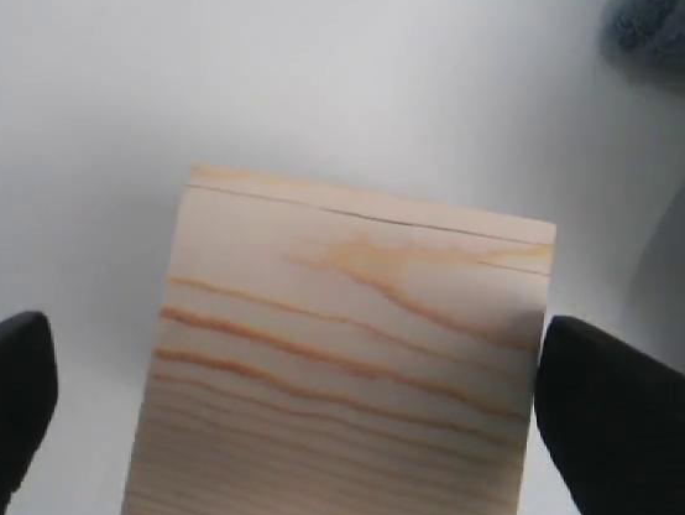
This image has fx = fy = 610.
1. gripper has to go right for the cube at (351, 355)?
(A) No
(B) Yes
(B)
